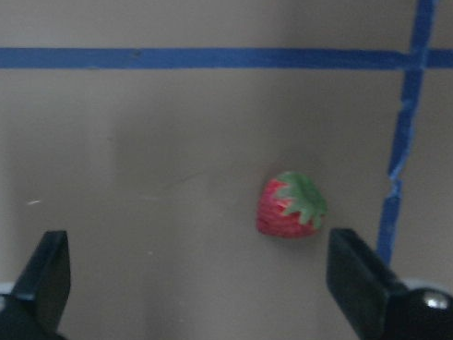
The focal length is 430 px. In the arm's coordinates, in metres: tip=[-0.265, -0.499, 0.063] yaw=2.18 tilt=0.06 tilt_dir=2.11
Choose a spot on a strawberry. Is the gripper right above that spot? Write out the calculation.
Strawberry: pixel (292, 207)
Going straight down, the gripper lands at: (184, 186)
Gap right in the picture ≈ 0.050 m
Gap up in the picture ≈ -0.004 m
Picture right, in the arm's axes = (cos(yaw), sin(yaw)) = (cos(2.18), sin(2.18)) = (-0.572, 0.820)
Picture up, in the arm's axes = (-sin(yaw), cos(yaw)) = (-0.820, -0.572)
Move = gap right * picture right + gap up * picture up = 0.050 * (-0.572, 0.820) + (-0.004) * (-0.820, -0.572) = (-0.025, 0.043) m
Target = tip + move = (-0.265, -0.499) + (-0.025, 0.043) = (-0.290, -0.456) m
Distance to move = sqrt((-0.025)^2 + 0.043^2) = 0.050 m
Lined up (within 0.02 m)? 0.050 >= 0.02, so no
